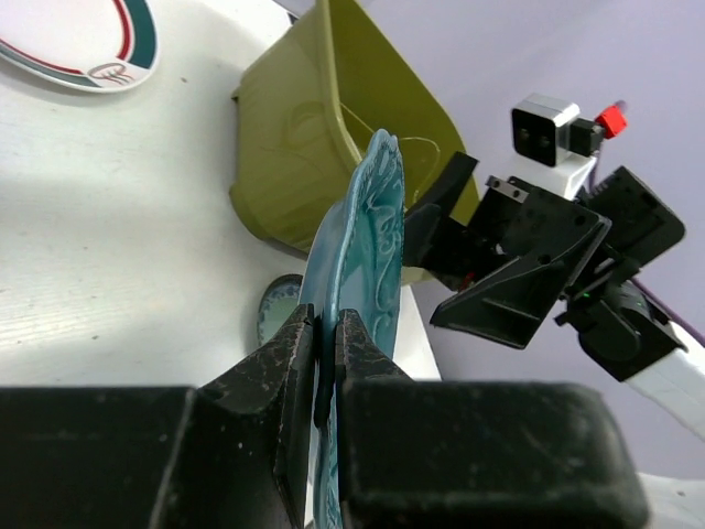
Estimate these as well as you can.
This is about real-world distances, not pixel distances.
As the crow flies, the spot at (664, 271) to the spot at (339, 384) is 687mm.
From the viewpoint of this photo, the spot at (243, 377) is 85mm away.
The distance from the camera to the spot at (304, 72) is 408mm.
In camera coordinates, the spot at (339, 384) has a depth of 85mm.
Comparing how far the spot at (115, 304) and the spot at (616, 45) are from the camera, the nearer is the spot at (115, 304).
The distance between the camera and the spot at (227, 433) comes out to 46mm.
